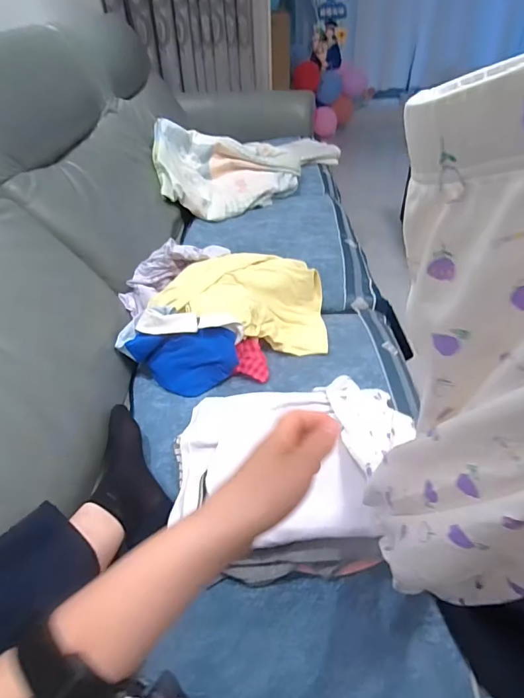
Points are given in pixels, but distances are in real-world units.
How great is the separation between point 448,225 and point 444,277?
0.082ft

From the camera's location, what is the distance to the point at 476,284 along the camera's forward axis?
0.530 ft

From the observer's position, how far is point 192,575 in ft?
0.792

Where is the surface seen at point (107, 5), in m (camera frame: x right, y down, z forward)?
(-0.685, -1.524, 1.824)

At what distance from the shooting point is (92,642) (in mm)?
212

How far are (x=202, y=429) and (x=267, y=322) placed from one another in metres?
0.299

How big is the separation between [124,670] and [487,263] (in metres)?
0.266

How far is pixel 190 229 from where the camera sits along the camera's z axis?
4.194 feet

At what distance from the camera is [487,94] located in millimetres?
123

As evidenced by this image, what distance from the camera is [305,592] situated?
508 mm

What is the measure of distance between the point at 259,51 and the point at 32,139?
63.91 inches

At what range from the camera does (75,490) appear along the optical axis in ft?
1.850

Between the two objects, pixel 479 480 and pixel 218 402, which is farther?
pixel 218 402

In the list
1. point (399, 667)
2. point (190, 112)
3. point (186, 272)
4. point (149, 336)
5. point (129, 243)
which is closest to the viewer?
point (399, 667)

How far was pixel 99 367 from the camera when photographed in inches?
27.95

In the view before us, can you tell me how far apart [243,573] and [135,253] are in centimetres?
79.5

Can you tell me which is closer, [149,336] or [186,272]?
[149,336]

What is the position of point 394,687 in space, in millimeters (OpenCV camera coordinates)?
(140, 359, 436)

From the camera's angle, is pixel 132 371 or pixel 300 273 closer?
pixel 132 371

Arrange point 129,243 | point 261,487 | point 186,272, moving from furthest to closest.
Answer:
point 129,243 > point 186,272 > point 261,487

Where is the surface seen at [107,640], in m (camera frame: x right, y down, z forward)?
(-0.080, 0.152, 0.214)

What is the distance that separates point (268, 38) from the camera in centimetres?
208.7

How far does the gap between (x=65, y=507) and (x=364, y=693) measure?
414mm
